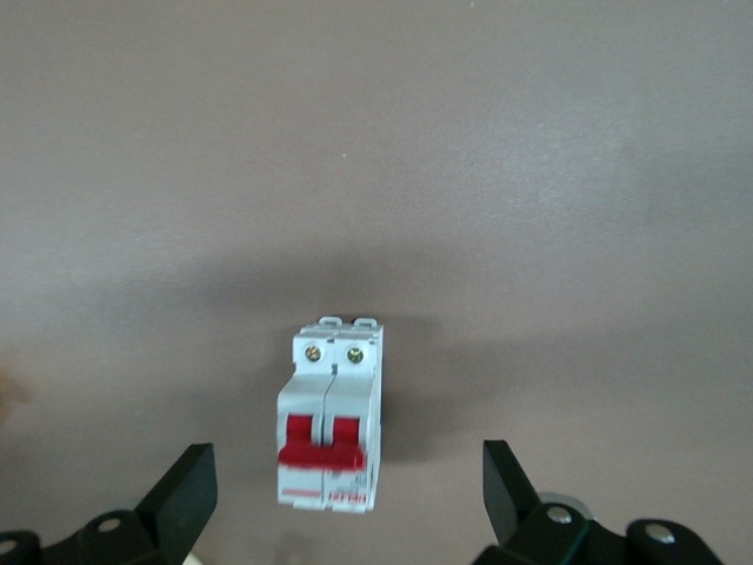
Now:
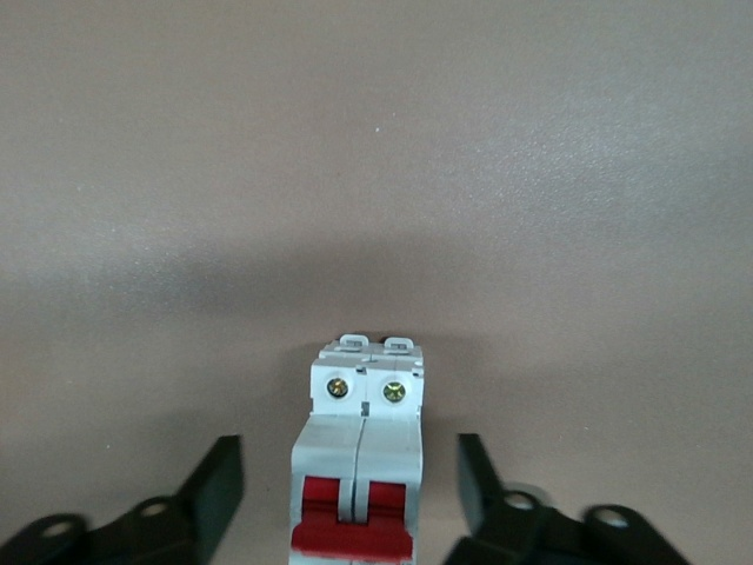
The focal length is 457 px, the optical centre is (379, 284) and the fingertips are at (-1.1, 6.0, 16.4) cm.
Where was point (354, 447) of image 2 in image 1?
[323, 393]
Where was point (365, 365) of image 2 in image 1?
[334, 337]
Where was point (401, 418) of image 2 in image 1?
[361, 375]
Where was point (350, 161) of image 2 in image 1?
[323, 181]
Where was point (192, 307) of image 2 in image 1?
[202, 299]
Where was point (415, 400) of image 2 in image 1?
[371, 362]
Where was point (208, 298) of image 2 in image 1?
[215, 291]
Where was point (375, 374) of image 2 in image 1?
[341, 343]
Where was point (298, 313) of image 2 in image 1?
[286, 301]
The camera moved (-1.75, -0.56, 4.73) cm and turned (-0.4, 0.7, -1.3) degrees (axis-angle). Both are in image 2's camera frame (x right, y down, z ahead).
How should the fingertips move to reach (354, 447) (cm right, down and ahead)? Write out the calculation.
Same point in image 1: (323, 393)
Lens distortion: small
Corrected for the turn = (323, 393) rotated by (0.4, -0.7, 1.3) degrees = (315, 388)
Disparity in y = 388 - 447 = -59 px
Pixels from centre = 388 - 284 = 104 px
Depth = (focal length * move down - pixels from centre * move ahead) / disparity = (457 * (-0.56) - 104 * 4.73) / (-59) = (-255.92 - 491.92) / (-59) = -747.84 / (-59) = 12.7 cm
Right of the camera = (x - centre x) * depth / focal length = (354 - 379) * 12.7 / 457 = -0.7 cm
Down from the camera = (y - centre y) * depth / focal length = (447 - 284) * 12.7 / 457 = 4.5 cm
Offset = (right, down, depth) - fingertips = (-0.7, 4.5, 12.7) - (-1.1, 6.0, 16.4) = (0.4, -1.5, -3.7) cm
Would the fingertips close on that exact spot? no
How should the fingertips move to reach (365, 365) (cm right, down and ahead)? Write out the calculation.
Same point in image 1: (334, 337)
Lens distortion: small
Corrected for the turn = (334, 337) rotated by (0.4, -0.7, 1.3) degrees = (327, 333)
Disparity in x = 327 - 365 = -38 px
Pixels from centre = 327 - 379 = -52 px
Depth = (focal length * move right - pixels from centre * move ahead) / disparity = (457 * (-1.75) - (-52) * 4.73) / (-38) = (-799.75 - (-245.96)) / (-38) = -553.79 / (-38) = 14.6 cm
Right of the camera = (x - centre x) * depth / focal length = (365 - 379) * 14.6 / 457 = -0.4 cm
Down from the camera = (y - centre y) * depth / focal length = (365 - 284) * 14.6 / 457 = 2.6 cm
Offset = (right, down, depth) - fingertips = (-0.4, 2.6, 14.6) - (-1.1, 6.0, 16.4) = (0.7, -3.4, -1.8) cm
Would the fingertips close on that exact spot? no
